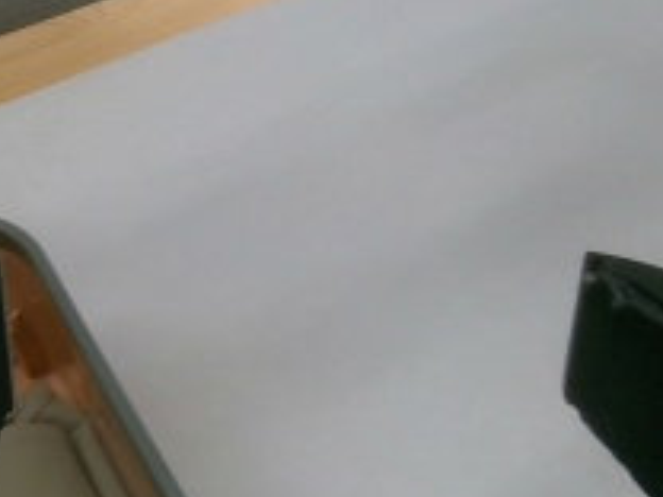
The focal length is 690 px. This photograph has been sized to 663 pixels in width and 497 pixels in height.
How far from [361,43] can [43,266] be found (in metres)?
0.286

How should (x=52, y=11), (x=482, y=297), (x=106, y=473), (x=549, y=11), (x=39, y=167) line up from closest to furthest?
(x=106, y=473) → (x=482, y=297) → (x=39, y=167) → (x=549, y=11) → (x=52, y=11)

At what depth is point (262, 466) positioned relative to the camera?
266mm

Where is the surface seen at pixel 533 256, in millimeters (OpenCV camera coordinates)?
(92, 4, 344)

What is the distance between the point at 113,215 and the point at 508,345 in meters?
0.194

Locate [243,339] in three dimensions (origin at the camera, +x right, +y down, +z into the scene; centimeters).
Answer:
(-3.9, 4.0, 30.0)

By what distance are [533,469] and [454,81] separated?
23.0 cm

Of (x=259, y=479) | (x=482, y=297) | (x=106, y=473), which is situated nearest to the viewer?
(x=106, y=473)

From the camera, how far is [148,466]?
0.170 metres

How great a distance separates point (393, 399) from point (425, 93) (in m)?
0.195

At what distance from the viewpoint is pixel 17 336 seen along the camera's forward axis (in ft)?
0.812

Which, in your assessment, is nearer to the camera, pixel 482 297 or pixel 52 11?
pixel 482 297

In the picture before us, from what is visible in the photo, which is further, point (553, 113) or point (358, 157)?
point (553, 113)

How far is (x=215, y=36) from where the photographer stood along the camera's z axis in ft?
1.406

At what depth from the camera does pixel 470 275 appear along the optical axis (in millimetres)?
333

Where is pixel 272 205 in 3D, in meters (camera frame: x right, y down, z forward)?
(-0.031, -0.022, 0.349)

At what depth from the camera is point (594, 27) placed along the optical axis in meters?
0.462

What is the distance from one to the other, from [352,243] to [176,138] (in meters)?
0.115

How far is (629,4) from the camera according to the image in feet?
1.573

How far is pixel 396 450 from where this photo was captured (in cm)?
27.6

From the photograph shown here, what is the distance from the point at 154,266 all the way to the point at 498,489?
17.3 cm

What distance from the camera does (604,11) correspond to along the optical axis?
0.475 metres

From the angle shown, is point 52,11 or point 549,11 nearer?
point 549,11
